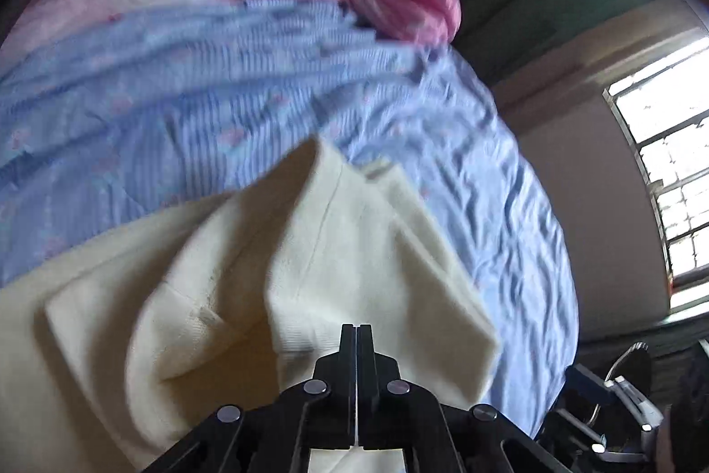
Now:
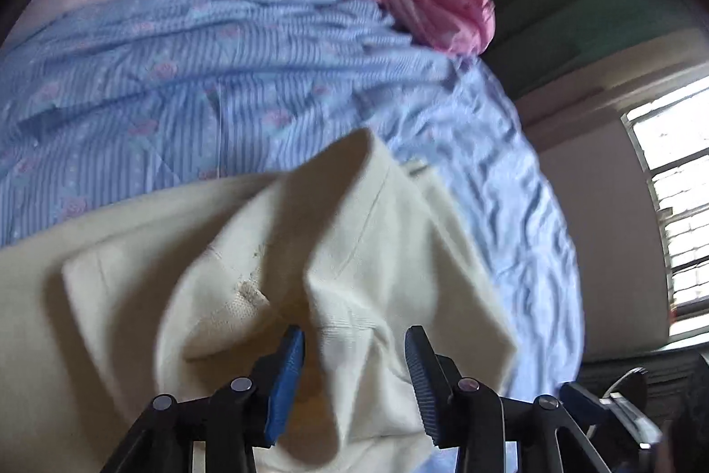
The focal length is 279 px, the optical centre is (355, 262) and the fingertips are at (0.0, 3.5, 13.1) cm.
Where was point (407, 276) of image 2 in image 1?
[372, 282]
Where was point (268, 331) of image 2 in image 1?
[231, 350]
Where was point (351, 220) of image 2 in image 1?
[303, 233]
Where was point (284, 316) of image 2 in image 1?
[247, 334]
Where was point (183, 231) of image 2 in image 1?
[145, 262]
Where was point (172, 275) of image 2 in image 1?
[134, 309]
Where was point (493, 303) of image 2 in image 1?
[469, 298]
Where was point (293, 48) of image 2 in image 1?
[246, 63]
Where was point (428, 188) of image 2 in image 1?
[391, 188]
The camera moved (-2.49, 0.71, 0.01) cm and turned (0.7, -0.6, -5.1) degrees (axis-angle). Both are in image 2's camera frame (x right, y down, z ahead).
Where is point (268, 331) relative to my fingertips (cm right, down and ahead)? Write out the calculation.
Match in image 1: (231, 350)
Lens distortion: too large to triangulate
Depth ≈ 12.8 cm
Right of the camera ≈ -4.2 cm
Down from the camera ≈ 3.3 cm
Offset = (right, down, depth) − fingertips = (-4.2, 3.3, 12.8) − (0.0, 3.5, 13.1) = (-4.2, -0.2, -0.3) cm
Would closing now pinch that exact spot? maybe
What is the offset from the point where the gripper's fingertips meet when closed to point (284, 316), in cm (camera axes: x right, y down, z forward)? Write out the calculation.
Match in image 1: (247, 334)
Lens distortion: too large to triangulate
Depth ≈ 13.0 cm
Right of the camera = (x − centre x) × depth ÷ focal length = (284 − 355) × 13.0 ÷ 279 = -3.3 cm
Down from the camera = (y − centre y) × depth ÷ focal length = (316 − 262) × 13.0 ÷ 279 = 2.5 cm
Offset = (right, down, depth) − fingertips = (-3.3, 2.5, 13.0) − (0.0, 3.5, 13.1) = (-3.3, -1.0, -0.1) cm
Would closing now pinch that exact spot? maybe
